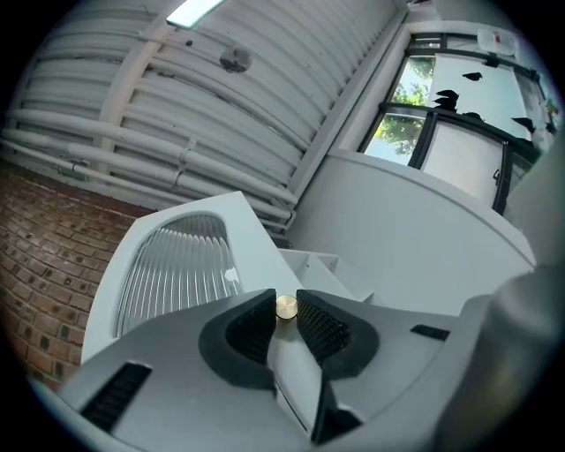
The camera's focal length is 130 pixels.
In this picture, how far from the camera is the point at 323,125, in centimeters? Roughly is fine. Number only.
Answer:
129
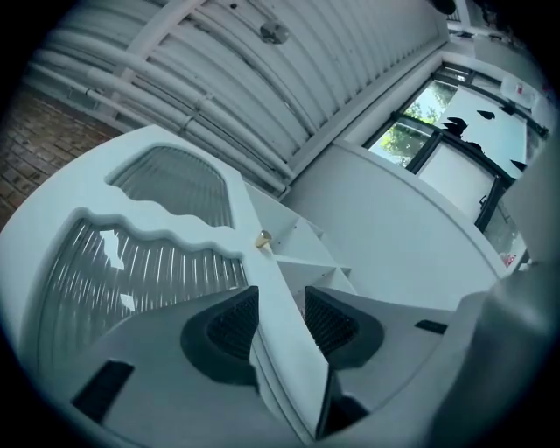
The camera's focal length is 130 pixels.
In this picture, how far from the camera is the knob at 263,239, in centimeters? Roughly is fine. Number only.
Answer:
19
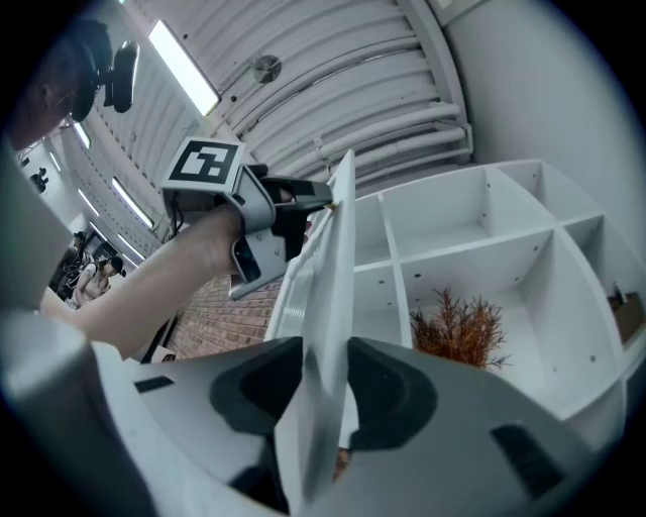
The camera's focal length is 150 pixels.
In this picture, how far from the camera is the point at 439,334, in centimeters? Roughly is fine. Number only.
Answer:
26
